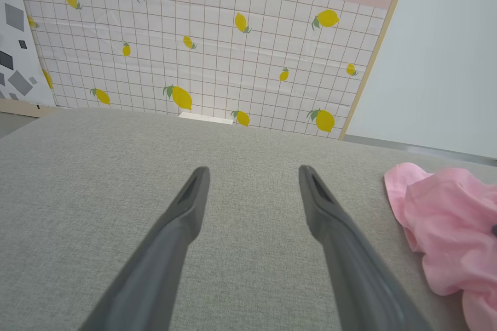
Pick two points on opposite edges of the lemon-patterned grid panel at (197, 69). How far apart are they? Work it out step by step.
Physical span ≈ 123.3 cm
Edge pixels: (43, 69), (367, 69)
Span in the image = 367 − 43 = 324 px
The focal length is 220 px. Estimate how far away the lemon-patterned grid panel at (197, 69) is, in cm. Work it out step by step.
Depth = focal length × physical span ÷ span in the image = 220 × 123.3 ÷ 324 = 83.7 cm
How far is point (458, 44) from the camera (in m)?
0.818
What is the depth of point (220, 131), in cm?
38.6
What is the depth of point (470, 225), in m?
0.175
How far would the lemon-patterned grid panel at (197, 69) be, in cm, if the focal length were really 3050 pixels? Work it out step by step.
Depth = focal length × physical span ÷ span in the image = 3050 × 123.3 ÷ 324 = 1160.7 cm
